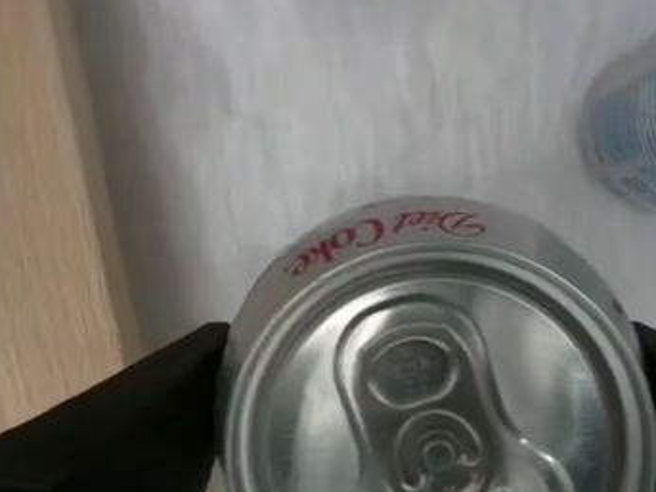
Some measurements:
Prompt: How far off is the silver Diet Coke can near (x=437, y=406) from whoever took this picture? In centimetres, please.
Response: 8.2 cm

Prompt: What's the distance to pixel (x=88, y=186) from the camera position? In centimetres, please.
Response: 16.2 cm

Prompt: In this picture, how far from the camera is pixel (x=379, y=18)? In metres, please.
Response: 0.197 m

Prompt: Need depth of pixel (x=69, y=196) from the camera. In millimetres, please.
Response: 161 mm

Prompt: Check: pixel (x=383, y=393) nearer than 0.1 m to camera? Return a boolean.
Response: true

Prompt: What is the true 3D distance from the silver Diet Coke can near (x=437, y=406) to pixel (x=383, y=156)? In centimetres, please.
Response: 12.7 cm

